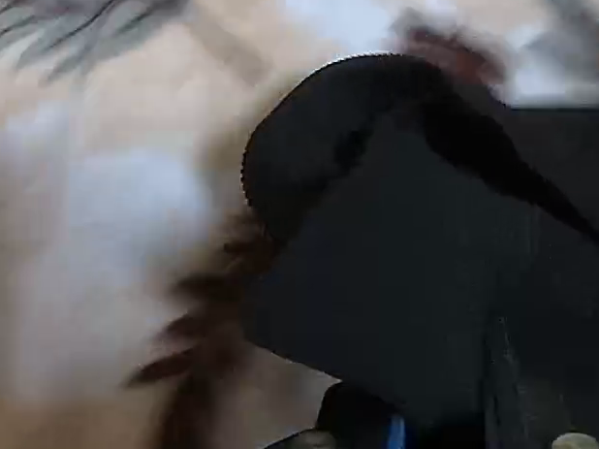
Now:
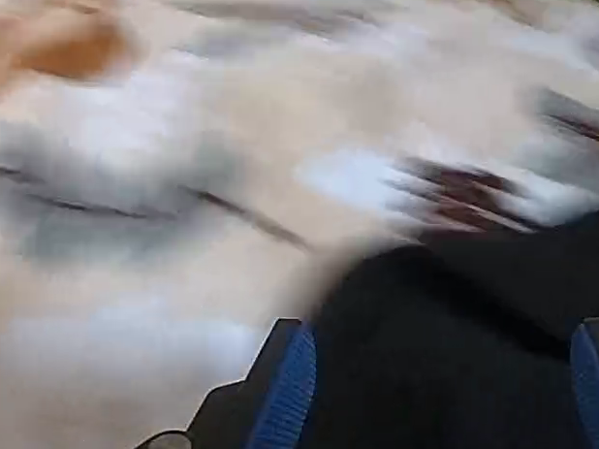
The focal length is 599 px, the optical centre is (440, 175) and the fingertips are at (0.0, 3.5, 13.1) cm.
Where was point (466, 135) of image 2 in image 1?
out of view
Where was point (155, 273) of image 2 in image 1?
[88, 86]
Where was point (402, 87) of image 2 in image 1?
out of view
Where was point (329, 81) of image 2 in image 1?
out of view
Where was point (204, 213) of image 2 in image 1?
[153, 21]
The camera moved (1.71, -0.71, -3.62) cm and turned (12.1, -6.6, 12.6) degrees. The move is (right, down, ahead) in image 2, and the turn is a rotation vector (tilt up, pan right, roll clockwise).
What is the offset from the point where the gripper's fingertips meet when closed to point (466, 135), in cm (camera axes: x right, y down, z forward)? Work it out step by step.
In image 1: out of view, so can't triangulate
Estimated depth ≈ 32.4 cm
Right of the camera = (x - centre x) * depth / focal length = (466 - 440) * 32.4 / 599 = 1.4 cm
Down from the camera = (y - centre y) * depth / focal length = (135 - 175) * 32.4 / 599 = -2.2 cm
Offset = (right, down, depth) - fingertips = (1.4, -2.2, 32.4) - (0.0, 3.5, 13.1) = (1.4, -5.7, 19.3) cm
If I closed now, would that point be between the fingertips? no
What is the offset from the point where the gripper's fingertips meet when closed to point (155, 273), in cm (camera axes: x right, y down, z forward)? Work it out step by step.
In image 1: (88, 86)
Lens distortion: too large to triangulate
Estimated depth ≈ 20.0 cm
Right of the camera ≈ -10.5 cm
Down from the camera ≈ 3.6 cm
Offset = (right, down, depth) - fingertips = (-10.5, 3.6, 20.0) - (0.0, 3.5, 13.1) = (-10.5, 0.1, 6.9) cm
If I closed now, would that point be between the fingertips? no
